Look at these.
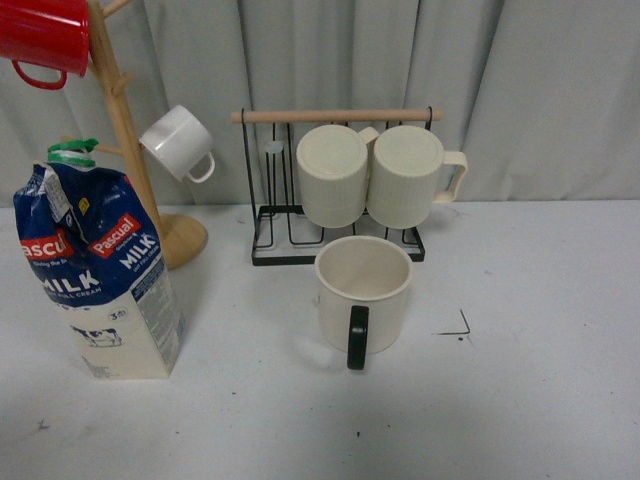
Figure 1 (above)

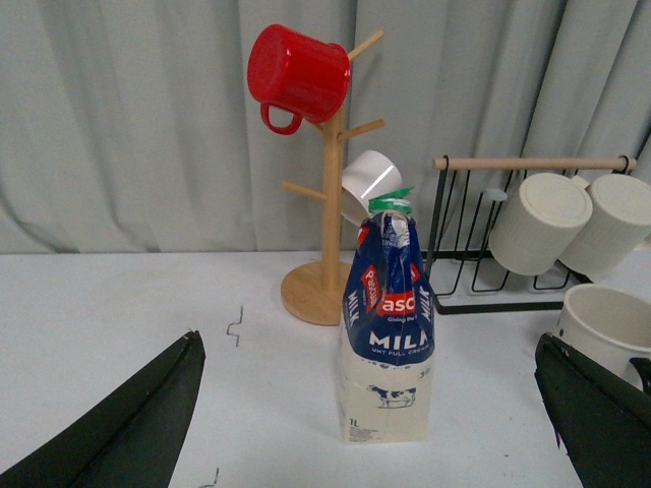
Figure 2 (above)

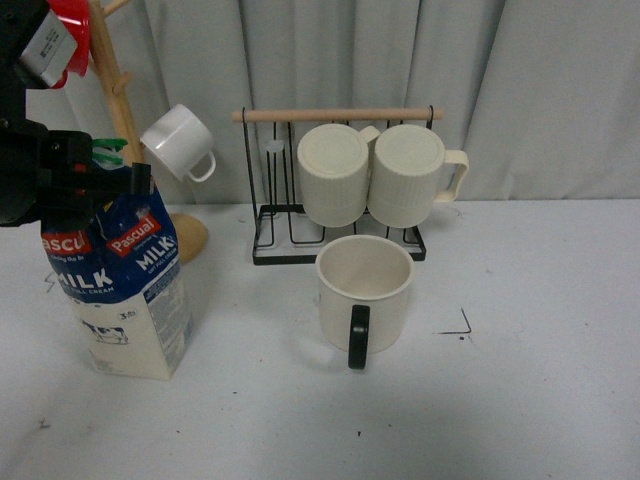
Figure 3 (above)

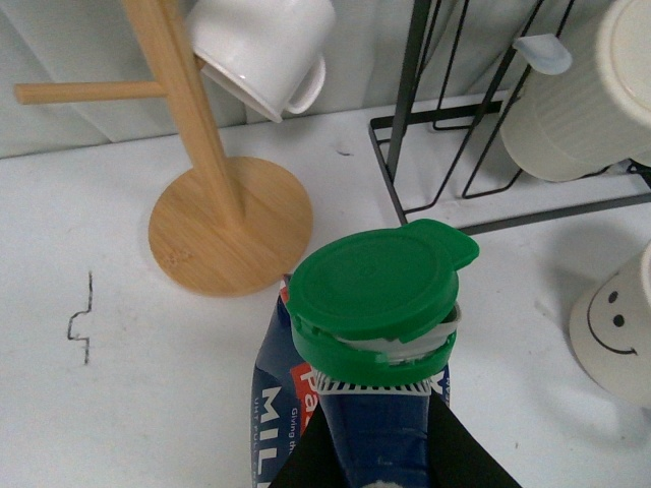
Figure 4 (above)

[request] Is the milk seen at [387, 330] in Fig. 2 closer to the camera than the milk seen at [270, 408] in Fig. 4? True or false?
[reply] False
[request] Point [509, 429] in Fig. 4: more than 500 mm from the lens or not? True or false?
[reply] False
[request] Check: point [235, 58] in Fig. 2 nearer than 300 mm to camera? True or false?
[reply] False
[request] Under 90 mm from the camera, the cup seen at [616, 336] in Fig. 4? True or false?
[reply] False
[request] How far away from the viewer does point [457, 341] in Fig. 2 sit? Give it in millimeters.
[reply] Approximately 457 mm
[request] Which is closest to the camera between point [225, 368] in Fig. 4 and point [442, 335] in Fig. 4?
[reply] Point [442, 335] in Fig. 4
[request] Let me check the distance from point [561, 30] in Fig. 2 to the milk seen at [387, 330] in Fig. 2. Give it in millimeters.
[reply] Approximately 413 mm
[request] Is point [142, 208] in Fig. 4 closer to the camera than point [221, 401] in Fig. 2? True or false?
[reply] True
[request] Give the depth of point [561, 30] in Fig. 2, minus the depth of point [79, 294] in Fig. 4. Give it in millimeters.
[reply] 153 mm
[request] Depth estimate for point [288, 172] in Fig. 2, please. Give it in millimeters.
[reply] Approximately 520 mm
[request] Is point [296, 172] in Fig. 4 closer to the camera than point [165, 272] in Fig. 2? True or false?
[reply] True
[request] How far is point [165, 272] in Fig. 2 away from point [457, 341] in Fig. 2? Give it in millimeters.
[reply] Approximately 397 mm
